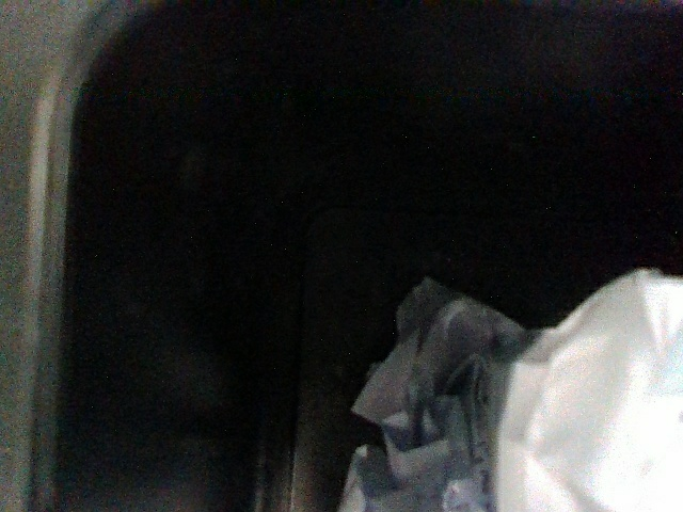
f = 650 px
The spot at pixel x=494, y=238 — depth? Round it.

16 centimeters

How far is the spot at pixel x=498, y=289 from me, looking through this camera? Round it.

16 centimeters

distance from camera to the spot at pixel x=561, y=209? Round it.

16 centimeters

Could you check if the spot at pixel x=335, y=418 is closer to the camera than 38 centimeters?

Yes

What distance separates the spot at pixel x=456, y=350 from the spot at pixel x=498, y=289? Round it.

5 centimeters

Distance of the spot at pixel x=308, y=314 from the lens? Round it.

16 centimeters

